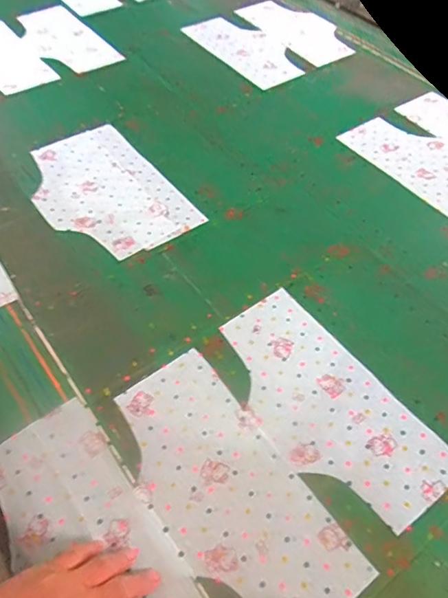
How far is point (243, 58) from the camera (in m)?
1.12
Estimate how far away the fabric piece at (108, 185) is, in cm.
81.9
